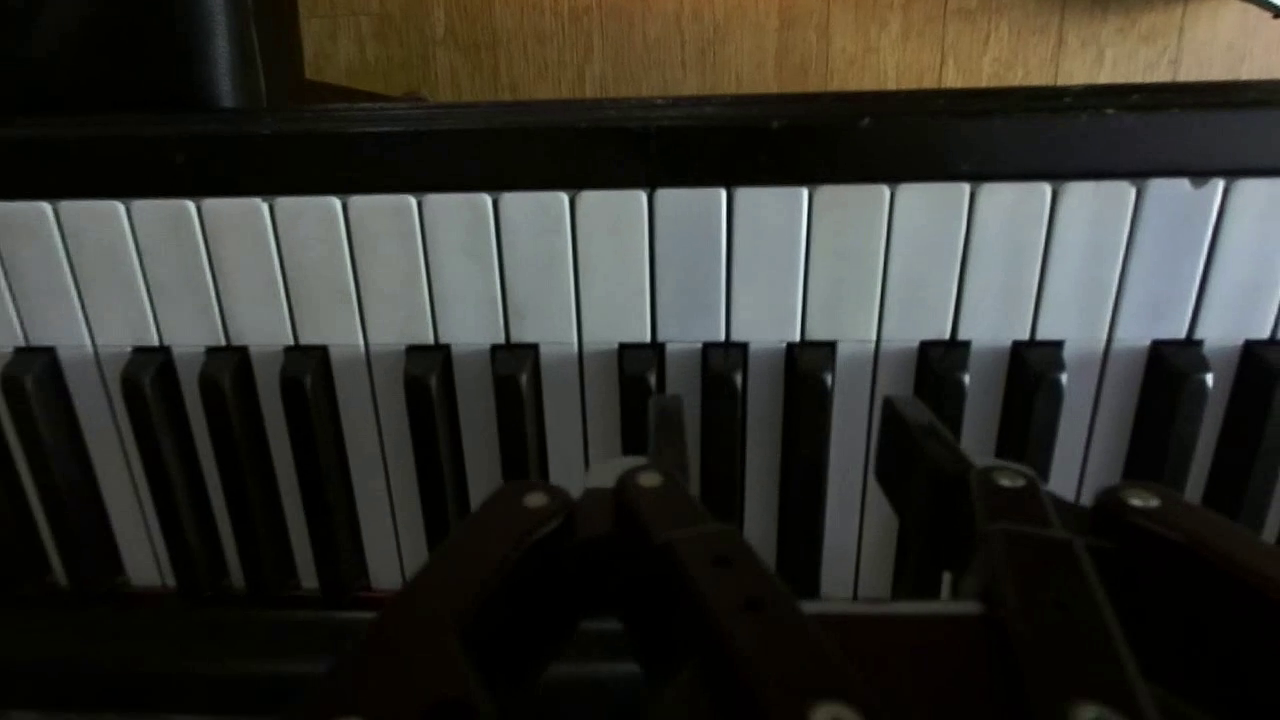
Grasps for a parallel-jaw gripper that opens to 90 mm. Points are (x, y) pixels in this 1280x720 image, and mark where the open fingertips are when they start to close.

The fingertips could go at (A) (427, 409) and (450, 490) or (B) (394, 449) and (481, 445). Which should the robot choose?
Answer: B

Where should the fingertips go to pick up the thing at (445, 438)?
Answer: [[395, 437], [479, 437]]

